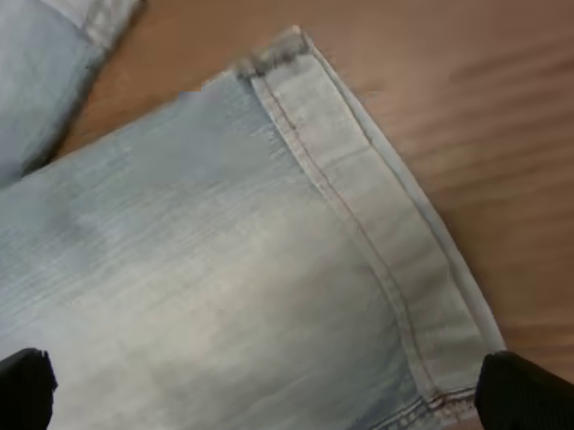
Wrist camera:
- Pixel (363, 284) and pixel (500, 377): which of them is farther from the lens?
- pixel (363, 284)
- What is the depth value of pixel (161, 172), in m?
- 0.234 metres
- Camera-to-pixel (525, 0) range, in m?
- 0.204 metres
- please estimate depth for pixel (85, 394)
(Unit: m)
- 0.249 metres
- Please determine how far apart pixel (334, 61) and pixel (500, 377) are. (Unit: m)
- 0.170 metres
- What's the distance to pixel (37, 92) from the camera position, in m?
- 0.253 metres
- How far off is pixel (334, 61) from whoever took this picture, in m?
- 0.221 metres
